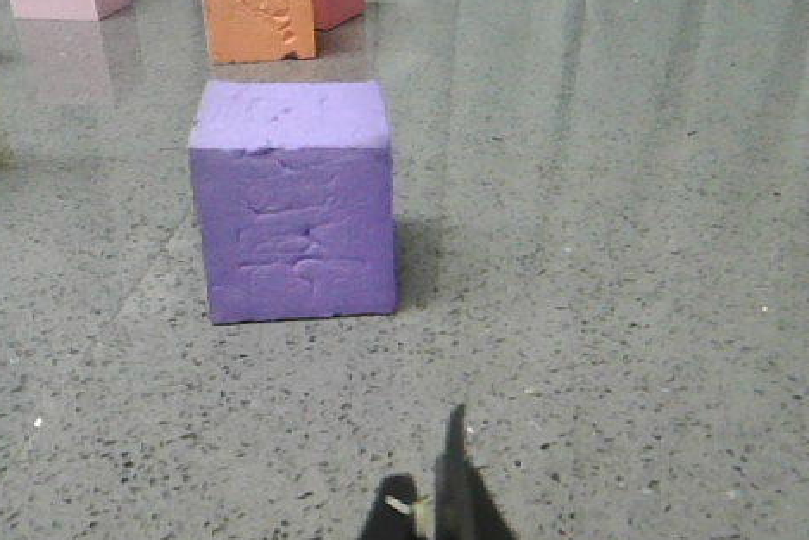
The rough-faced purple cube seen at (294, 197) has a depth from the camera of 25.0 cm.
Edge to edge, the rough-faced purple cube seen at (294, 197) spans 5.8 cm.
